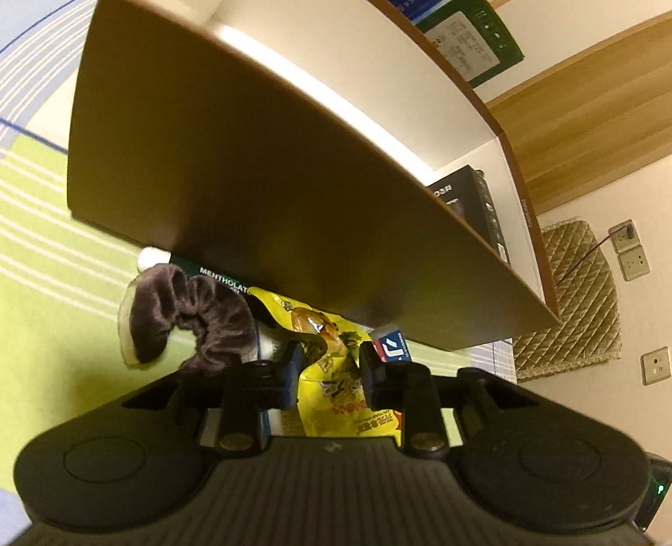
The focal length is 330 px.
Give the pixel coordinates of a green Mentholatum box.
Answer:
(225, 280)

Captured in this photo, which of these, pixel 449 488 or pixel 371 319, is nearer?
pixel 449 488

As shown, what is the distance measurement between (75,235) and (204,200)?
81 mm

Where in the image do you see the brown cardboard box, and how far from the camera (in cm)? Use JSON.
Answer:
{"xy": [249, 164], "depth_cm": 9.4}

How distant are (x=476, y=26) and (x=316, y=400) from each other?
408 millimetres

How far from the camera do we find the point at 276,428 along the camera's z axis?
148mm

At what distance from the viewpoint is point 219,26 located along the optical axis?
228 millimetres

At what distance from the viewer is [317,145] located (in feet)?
0.283

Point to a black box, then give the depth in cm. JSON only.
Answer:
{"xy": [476, 208], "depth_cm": 28.1}

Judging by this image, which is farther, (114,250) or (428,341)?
(428,341)

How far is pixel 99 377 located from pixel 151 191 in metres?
0.086

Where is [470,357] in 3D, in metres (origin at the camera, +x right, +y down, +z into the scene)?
(0.153, 0.097, 0.342)

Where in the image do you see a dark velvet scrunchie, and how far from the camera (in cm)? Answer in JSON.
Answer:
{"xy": [201, 313], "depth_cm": 13.1}

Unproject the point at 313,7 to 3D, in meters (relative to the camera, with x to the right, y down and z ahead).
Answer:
(-0.019, -0.241, 0.223)

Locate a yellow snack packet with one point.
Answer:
[336, 384]

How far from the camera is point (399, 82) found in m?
0.296

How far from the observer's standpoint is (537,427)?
0.057m

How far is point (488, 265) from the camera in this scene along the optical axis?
14.1 cm

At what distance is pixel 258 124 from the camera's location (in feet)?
0.262

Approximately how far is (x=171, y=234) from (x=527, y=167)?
86.6 cm

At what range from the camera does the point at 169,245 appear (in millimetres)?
142

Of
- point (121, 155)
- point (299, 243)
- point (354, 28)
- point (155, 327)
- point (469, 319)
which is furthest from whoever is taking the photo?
point (354, 28)
